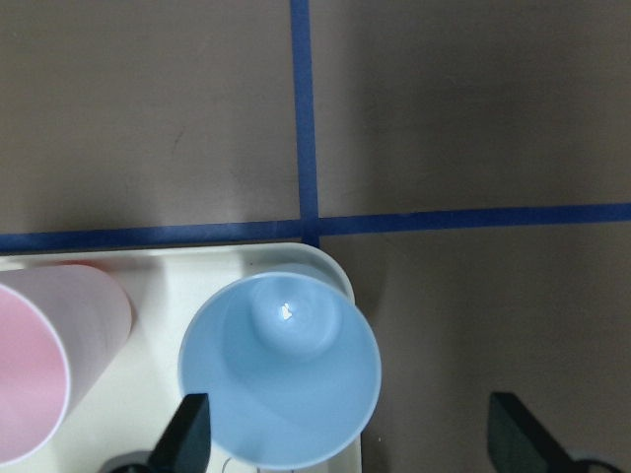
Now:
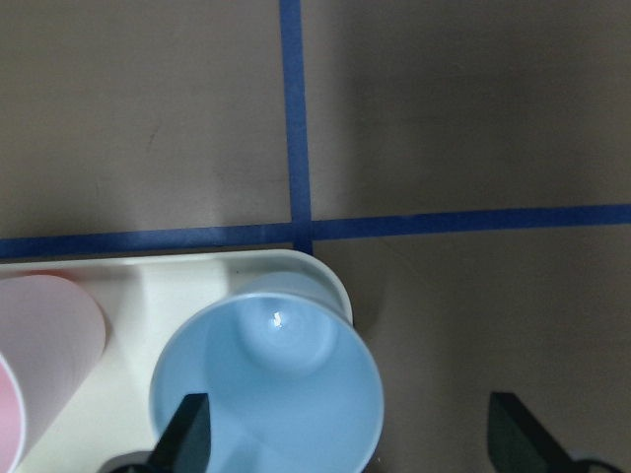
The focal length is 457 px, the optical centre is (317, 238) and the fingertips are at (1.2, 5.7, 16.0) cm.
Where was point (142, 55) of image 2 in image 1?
[168, 69]
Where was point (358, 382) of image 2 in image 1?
[359, 363]
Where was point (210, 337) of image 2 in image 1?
[227, 322]
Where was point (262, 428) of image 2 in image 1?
[273, 402]
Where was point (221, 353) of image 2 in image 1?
[236, 337]
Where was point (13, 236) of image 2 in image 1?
[49, 229]
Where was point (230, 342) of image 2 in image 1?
[245, 327]
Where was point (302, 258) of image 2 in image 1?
[309, 251]
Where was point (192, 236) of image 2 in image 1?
[211, 232]
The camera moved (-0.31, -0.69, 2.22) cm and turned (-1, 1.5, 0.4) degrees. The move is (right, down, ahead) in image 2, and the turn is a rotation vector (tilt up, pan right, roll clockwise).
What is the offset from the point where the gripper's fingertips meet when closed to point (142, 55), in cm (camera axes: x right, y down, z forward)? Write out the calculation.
Same point in image 1: (168, 69)
Lens distortion: small
Without the rotation = (168, 69) rotated by (1, -1.5, -0.4) degrees = (152, 59)
Shift in x = 152 - 142 = 10 px
Pixels from centre = 152 - 317 = -165 px
Depth = (focal length × move right - pixels from centre × move ahead) / shift = (457 × (-0.31) - (-165) × 2.22) / 10 = (-141.67 - (-366.3)) / 10 = 224.63 / 10 = 22.5 cm
Right of the camera = (x - centre x) × depth / focal length = (142 - 317) × 22.5 / 457 = -8.6 cm
Down from the camera = (y - centre y) × depth / focal length = (55 - 238) × 22.5 / 457 = -9.0 cm
From the fingertips = (right, down, depth) - fingertips = (-8.6, -9.0, 22.5) - (1.2, 5.7, 16.0) = (-9.8, -14.7, 6.5) cm
Would closing now pinch that exact spot? no
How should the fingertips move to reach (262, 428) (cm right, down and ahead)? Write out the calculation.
Same point in image 1: (273, 402)
Lens distortion: small
Without the rotation = (273, 402) rotated by (1, -1.5, -0.4) degrees = (262, 394)
Shift in y = 394 - 428 = -34 px
Pixels from centre = 394 - 238 = 156 px
Depth = (focal length × move down - pixels from centre × move ahead) / shift = (457 × (-0.69) - 156 × 2.22) / (-34) = (-315.33 - 346.32) / (-34) = -661.65 / (-34) = 19.5 cm
Right of the camera = (x - centre x) × depth / focal length = (262 - 317) × 19.5 / 457 = -2.3 cm
Down from the camera = (y - centre y) × depth / focal length = (428 - 238) × 19.5 / 457 = 8.1 cm
From the fingertips = (right, down, depth) - fingertips = (-2.3, 8.1, 19.5) - (1.2, 5.7, 16.0) = (-3.5, 2.4, 3.5) cm
Would closing now pinch that exact spot? no
